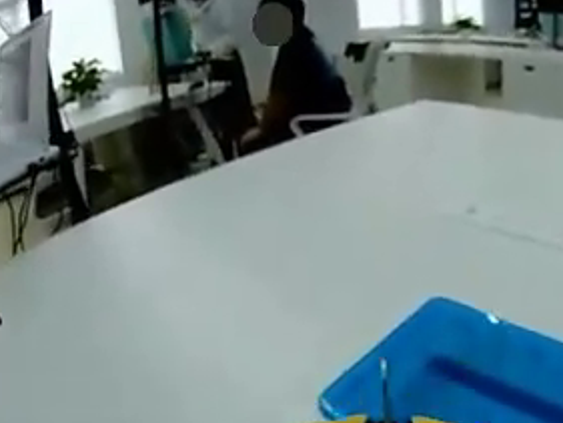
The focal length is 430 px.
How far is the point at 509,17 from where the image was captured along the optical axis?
477.2 centimetres

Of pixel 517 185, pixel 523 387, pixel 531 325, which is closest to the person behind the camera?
pixel 523 387

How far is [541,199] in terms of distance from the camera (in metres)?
0.485

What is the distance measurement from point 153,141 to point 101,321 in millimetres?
2300

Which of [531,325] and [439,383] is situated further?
[531,325]

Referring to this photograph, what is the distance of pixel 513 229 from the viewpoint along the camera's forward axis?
433 mm

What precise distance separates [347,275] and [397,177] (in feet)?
0.877

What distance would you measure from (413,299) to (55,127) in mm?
785

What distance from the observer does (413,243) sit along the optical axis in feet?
1.463

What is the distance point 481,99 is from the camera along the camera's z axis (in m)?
3.339

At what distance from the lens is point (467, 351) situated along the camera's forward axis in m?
0.261

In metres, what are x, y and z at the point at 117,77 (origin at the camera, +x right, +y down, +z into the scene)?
(-1.781, -1.360, 4.070)

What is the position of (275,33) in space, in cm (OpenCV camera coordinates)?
(-5.6, -78.7, 177.6)

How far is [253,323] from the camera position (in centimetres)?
37.1

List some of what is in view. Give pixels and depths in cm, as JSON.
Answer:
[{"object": "container", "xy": [517, 401], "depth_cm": 22.6}]

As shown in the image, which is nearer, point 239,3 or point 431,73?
point 431,73

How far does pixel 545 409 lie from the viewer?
21.2cm

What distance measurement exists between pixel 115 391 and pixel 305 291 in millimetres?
202
